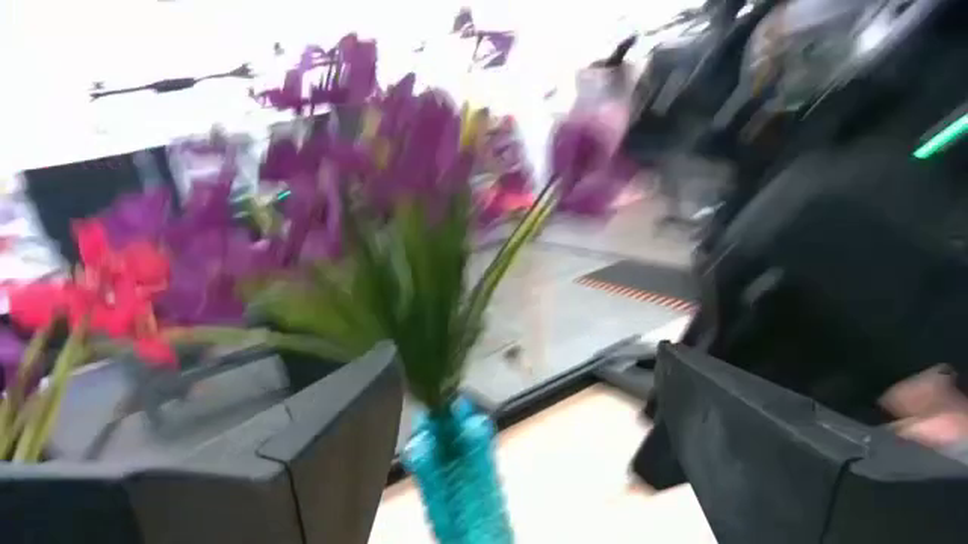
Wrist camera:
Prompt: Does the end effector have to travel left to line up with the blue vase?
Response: yes

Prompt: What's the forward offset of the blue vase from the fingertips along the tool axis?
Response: 131 mm along the approach axis.

